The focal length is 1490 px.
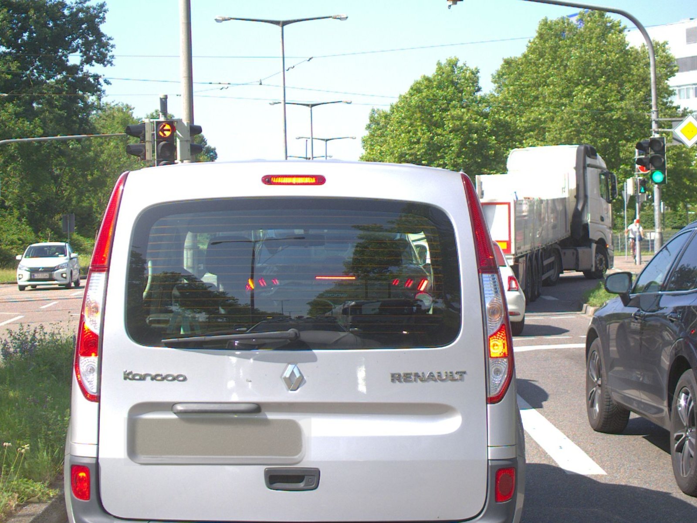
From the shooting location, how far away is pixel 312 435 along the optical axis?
532cm

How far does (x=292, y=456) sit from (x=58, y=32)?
6805 centimetres

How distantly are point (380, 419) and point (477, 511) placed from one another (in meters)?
0.47

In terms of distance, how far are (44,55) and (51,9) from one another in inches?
91.0

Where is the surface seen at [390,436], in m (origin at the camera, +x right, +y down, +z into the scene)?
(0.15, 0.62, 5.38)

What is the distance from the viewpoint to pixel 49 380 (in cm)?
1296

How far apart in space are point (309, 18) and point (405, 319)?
2152 inches

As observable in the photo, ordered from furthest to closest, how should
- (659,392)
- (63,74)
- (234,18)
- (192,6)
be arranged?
(63,74), (234,18), (192,6), (659,392)

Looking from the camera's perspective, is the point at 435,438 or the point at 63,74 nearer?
the point at 435,438

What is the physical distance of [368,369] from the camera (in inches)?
210

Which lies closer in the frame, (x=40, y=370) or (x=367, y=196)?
(x=367, y=196)

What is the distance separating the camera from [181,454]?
5366 millimetres

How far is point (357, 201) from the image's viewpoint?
5395 mm

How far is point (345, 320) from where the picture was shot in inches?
213

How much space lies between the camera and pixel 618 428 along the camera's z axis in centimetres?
1109

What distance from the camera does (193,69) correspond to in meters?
23.8

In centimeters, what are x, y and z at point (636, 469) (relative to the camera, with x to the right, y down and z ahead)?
(189, 136, 986)

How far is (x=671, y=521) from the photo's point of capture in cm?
800

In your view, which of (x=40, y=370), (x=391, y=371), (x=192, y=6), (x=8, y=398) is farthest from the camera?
(x=192, y=6)

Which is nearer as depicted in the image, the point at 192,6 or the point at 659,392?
the point at 659,392

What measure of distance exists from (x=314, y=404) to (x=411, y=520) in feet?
1.75

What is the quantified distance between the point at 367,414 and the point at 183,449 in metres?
0.71

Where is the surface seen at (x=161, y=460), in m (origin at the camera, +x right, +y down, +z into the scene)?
(-0.69, 0.73, 5.51)
